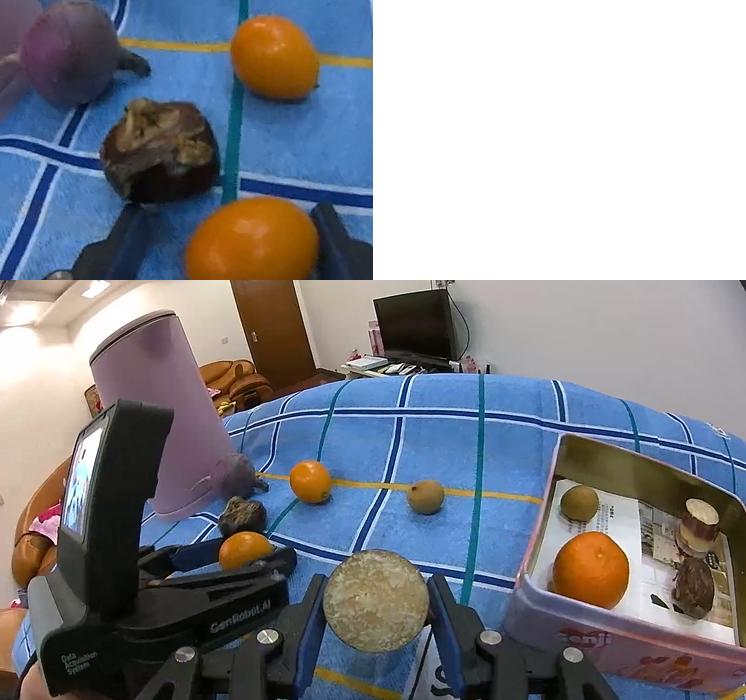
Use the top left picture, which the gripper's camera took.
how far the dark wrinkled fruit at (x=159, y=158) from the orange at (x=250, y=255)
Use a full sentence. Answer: The dark wrinkled fruit at (x=159, y=158) and the orange at (x=250, y=255) sit about 44 millimetres from each other.
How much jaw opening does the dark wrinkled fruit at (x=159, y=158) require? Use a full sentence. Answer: The width across the dark wrinkled fruit at (x=159, y=158) works out to 41 millimetres.
